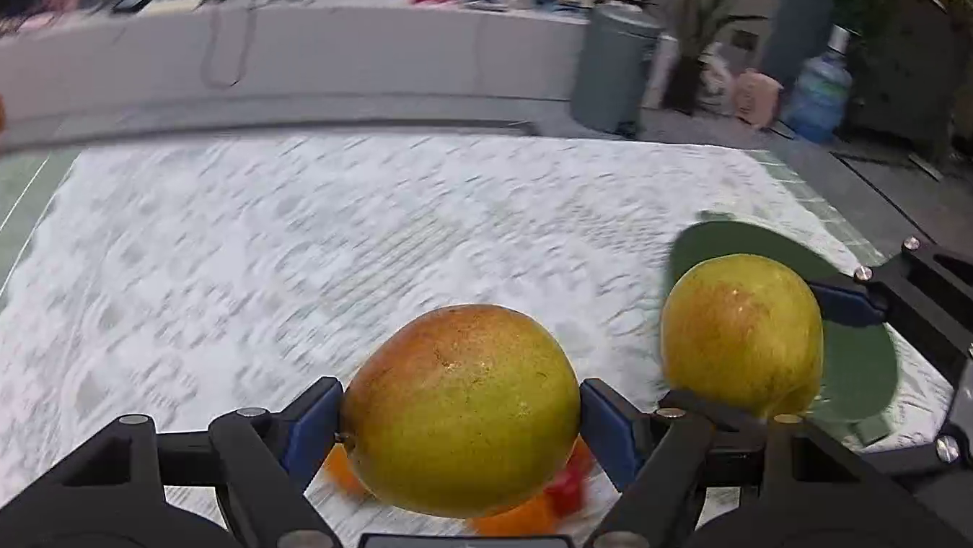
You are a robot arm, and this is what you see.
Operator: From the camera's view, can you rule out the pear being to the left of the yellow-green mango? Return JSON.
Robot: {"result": "yes"}
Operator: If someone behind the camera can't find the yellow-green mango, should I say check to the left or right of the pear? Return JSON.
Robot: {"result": "left"}
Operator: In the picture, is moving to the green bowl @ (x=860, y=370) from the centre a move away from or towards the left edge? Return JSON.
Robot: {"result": "away from"}
